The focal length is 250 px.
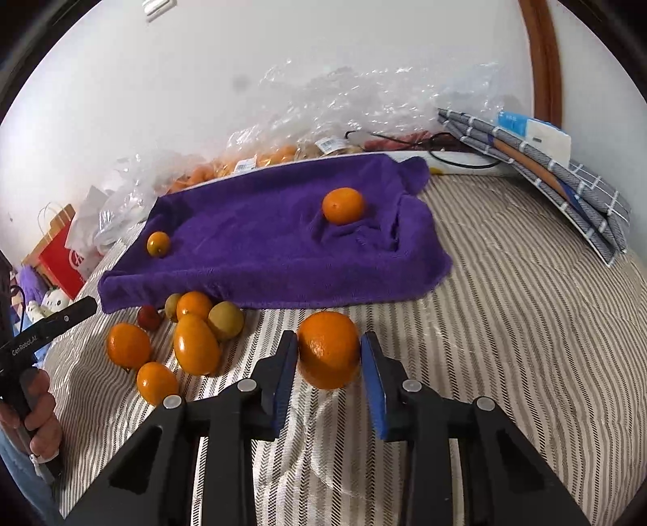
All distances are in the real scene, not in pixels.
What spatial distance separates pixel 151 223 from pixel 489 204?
44.4cm

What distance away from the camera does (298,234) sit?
237 millimetres

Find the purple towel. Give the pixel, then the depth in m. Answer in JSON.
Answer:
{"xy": [275, 243], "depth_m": 0.235}

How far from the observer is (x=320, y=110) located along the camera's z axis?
375 millimetres

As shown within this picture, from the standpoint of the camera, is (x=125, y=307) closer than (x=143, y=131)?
Yes

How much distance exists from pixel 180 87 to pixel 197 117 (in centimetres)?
9.3

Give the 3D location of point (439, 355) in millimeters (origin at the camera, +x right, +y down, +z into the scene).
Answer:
(66, 47, 132)

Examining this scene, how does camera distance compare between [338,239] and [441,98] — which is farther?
[441,98]

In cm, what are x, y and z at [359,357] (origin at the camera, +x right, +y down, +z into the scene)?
(1.4, 3.8, 11.0)

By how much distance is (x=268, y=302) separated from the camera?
0.177 m

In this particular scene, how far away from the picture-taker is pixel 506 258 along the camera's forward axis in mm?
174

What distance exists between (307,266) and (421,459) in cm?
12.7

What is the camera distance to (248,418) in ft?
0.214

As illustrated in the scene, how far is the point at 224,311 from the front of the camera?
0.162m

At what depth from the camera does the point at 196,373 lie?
5.40 inches

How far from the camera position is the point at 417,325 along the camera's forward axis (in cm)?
15.1

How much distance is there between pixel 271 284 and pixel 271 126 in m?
0.383

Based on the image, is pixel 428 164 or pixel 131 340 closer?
pixel 131 340
